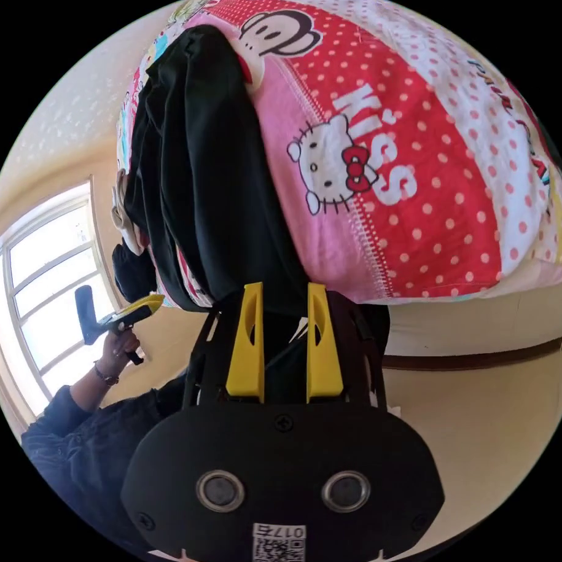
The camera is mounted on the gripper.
the surface at (222, 368) → the surface at (269, 171) length (cm): 17
greater camera distance (the surface at (222, 368), the surface at (193, 317)): surface at (193, 317)
camera-to-surface at (264, 228) distance (cm): 18
the surface at (367, 414) camera depth (cm): 4
the surface at (209, 368) depth estimate (cm): 6
the surface at (269, 171) camera depth (cm): 15
distance camera to the surface at (222, 212) (cm): 19
line length the surface at (193, 317) to the surface at (264, 228) (cm): 179
